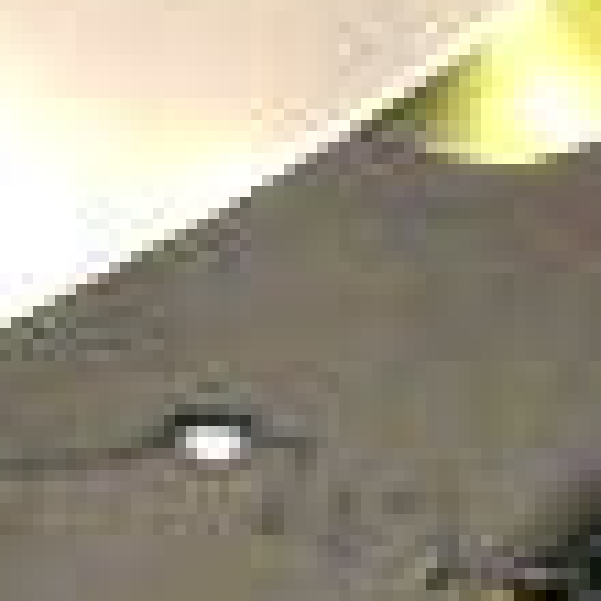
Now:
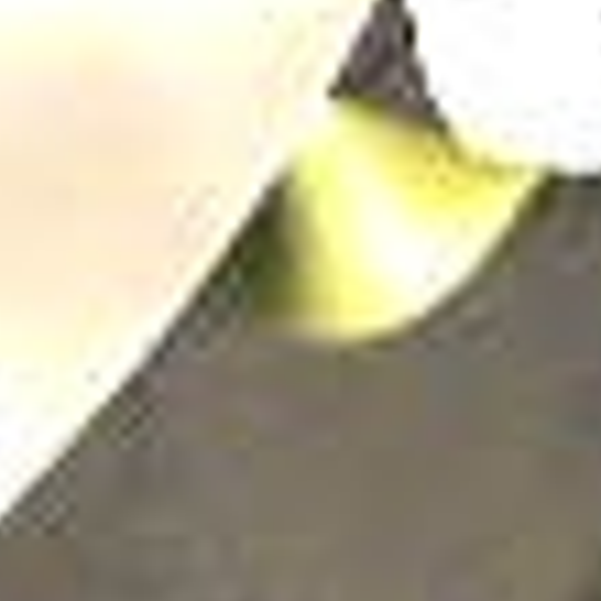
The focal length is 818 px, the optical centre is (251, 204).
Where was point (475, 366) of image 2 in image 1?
[553, 235]
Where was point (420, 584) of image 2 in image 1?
[423, 434]
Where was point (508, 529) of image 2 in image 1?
[518, 408]
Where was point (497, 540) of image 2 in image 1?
[504, 415]
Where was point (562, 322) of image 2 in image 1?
out of view
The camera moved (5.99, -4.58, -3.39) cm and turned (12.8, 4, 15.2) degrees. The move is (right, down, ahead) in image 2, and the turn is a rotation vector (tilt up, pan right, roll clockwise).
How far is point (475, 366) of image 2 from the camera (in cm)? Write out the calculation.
Same point in image 1: (553, 235)
Lens distortion: too large to triangulate
Depth ≈ 154.6 cm
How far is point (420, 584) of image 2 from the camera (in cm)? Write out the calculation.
Same point in image 1: (423, 434)
Lens distortion: too large to triangulate
Depth ≈ 155.3 cm
